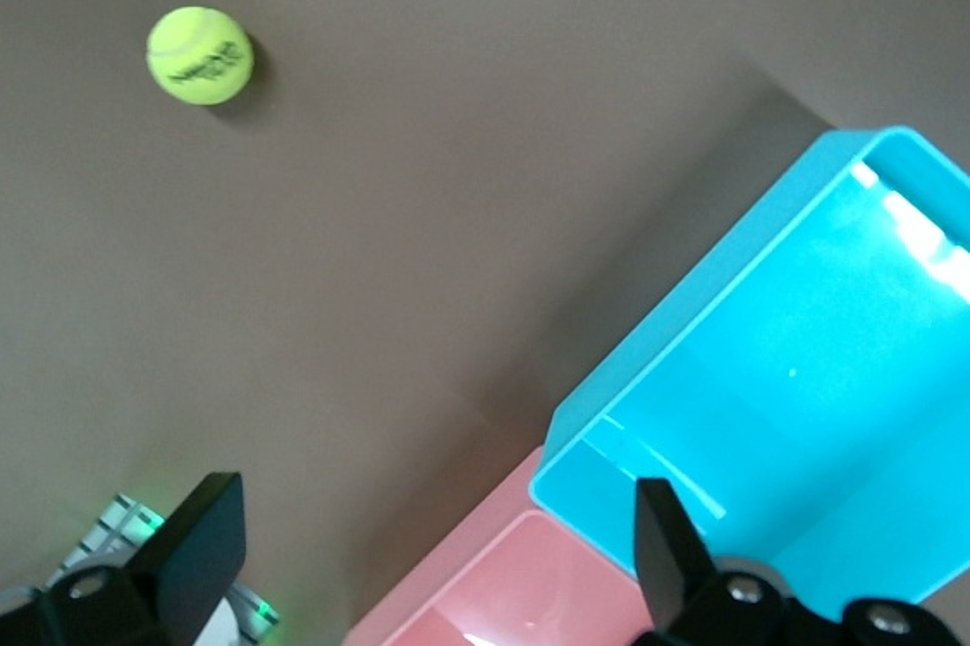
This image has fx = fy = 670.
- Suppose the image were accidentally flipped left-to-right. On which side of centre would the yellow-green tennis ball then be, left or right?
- right
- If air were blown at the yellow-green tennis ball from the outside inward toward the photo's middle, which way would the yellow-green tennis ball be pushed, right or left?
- right
